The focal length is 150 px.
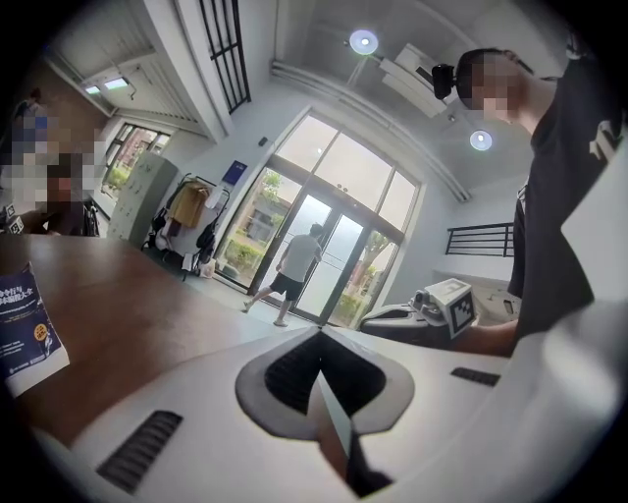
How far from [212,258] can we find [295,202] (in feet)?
6.200

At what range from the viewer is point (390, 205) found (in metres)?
3.249

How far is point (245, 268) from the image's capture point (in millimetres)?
2701

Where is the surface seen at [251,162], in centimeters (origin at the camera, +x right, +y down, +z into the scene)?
(-121.3, -167.8, 233.0)

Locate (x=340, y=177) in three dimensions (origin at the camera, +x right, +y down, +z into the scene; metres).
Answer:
(0.475, -1.674, 2.995)

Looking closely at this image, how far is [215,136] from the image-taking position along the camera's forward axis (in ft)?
6.473

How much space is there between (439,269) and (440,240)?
2.569 ft

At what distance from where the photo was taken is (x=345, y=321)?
3.100 metres

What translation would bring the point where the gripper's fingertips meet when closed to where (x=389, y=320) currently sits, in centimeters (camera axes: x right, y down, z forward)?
(10.6, 5.4, 10.5)

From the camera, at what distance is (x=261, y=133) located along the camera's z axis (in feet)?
7.681

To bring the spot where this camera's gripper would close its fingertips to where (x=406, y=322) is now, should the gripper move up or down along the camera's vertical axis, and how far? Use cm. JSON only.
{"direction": "down", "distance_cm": 5.3}

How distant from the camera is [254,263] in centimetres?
272.7

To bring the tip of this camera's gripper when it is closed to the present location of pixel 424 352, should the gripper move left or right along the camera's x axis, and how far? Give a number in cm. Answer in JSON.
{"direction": "right", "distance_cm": 7.2}

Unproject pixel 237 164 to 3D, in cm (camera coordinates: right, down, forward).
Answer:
(-146.1, -163.9, 227.5)

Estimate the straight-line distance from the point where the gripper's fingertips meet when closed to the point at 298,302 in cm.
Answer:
294.7

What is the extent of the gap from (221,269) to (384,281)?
3441mm

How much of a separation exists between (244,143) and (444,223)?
16.722 ft

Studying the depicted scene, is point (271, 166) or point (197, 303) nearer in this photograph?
point (197, 303)

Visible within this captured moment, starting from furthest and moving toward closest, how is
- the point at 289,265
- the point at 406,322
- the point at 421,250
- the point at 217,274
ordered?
1. the point at 421,250
2. the point at 217,274
3. the point at 289,265
4. the point at 406,322

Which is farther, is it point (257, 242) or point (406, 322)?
point (257, 242)

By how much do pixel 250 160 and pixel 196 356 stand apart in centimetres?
299.2

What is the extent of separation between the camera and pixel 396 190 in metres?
3.291

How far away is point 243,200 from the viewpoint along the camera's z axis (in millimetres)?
2594

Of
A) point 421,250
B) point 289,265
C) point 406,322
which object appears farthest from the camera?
point 421,250

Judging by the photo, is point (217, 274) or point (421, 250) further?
point (421, 250)

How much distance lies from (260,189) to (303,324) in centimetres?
275.1

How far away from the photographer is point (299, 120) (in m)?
2.719
